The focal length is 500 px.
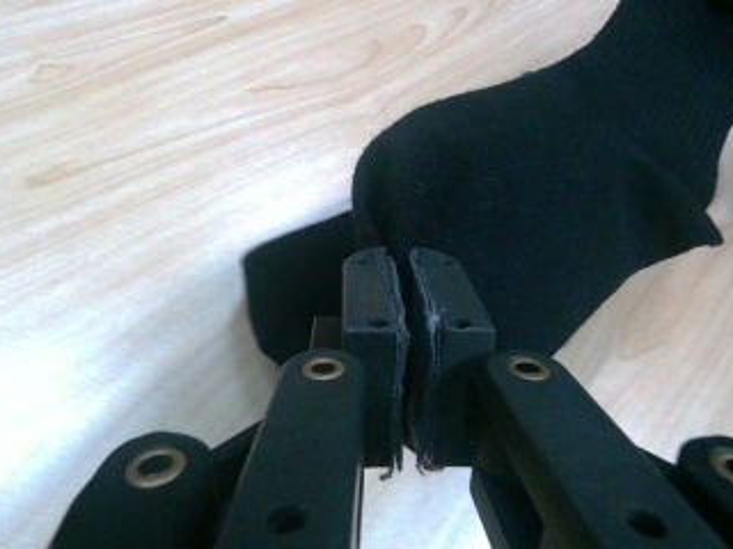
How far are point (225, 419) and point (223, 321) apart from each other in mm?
39

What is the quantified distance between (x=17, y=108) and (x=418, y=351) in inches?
9.18

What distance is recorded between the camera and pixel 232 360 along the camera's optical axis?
188mm

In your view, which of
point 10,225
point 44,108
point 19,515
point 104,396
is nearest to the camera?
point 19,515

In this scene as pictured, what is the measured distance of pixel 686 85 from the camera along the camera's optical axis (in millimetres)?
191

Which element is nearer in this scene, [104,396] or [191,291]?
[104,396]

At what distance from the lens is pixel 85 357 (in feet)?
0.572

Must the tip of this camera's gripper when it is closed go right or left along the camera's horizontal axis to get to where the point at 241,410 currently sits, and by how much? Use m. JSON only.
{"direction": "left", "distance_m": 0.052}

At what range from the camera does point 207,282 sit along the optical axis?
0.201m

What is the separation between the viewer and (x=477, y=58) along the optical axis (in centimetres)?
33.6

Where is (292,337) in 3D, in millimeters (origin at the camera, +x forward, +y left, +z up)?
(188, 28, -24)

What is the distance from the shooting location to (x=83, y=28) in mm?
255

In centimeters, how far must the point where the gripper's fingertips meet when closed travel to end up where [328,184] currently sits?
14.3

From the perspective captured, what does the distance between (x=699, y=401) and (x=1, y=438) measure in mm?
286

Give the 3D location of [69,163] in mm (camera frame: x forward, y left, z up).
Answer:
(212, 130, 49)

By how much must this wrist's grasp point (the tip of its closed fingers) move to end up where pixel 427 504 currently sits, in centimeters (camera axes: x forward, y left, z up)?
(6.6, -1.6, -7.6)

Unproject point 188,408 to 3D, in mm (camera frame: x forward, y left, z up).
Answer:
(175, 63, -48)

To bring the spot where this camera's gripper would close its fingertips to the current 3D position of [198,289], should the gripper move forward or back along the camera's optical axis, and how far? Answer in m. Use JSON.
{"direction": "forward", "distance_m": 0.085}

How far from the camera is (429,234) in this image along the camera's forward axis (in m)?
0.117

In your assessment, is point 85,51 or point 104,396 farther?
point 85,51

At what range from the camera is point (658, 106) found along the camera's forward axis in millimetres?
187

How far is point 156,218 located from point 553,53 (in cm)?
30.5

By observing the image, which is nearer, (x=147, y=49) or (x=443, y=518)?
(x=443, y=518)

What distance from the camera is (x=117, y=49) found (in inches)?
10.01

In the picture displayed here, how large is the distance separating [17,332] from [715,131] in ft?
0.887

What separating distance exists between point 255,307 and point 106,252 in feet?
0.211

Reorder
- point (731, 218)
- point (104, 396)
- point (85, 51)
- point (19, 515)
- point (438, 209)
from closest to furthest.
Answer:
1. point (438, 209)
2. point (19, 515)
3. point (104, 396)
4. point (85, 51)
5. point (731, 218)
